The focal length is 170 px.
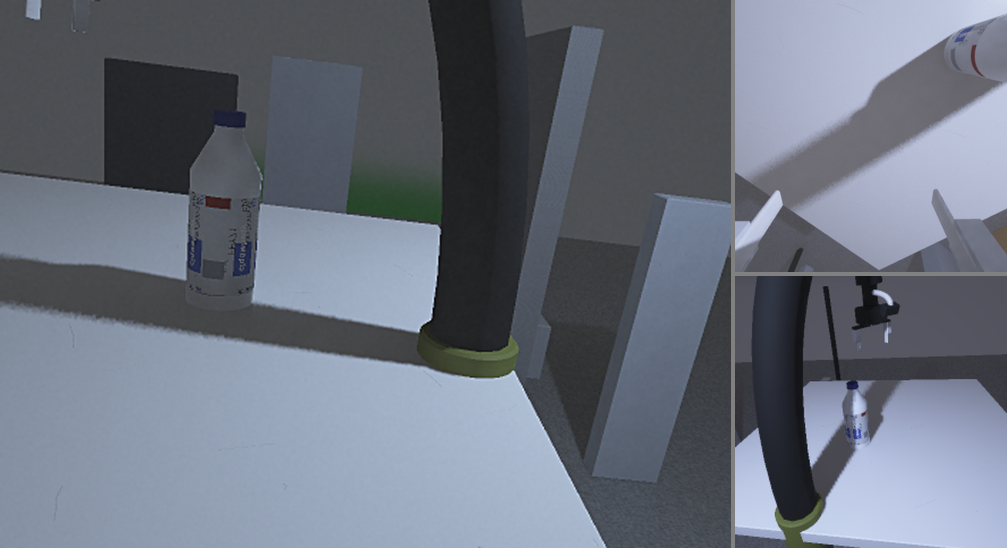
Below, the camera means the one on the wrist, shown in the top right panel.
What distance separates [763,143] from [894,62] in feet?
1.079

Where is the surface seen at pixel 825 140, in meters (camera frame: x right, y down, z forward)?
(-0.099, 0.009, 0.379)

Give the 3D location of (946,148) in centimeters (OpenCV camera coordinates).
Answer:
(15.9, 2.6, 36.8)

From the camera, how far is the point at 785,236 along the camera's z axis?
186.6 centimetres

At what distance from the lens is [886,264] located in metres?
0.557

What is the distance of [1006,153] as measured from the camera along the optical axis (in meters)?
0.365

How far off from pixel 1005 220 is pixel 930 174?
1723 millimetres

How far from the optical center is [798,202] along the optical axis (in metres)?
0.464

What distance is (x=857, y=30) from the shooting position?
28.8 cm

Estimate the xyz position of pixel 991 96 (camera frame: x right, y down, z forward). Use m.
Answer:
(0.220, -0.072, 0.318)

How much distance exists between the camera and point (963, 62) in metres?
0.230

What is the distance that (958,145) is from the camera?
364mm

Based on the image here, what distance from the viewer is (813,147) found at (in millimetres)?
389

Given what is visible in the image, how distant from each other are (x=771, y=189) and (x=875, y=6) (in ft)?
1.521

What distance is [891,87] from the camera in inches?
12.72

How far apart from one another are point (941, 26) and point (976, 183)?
1.097 ft
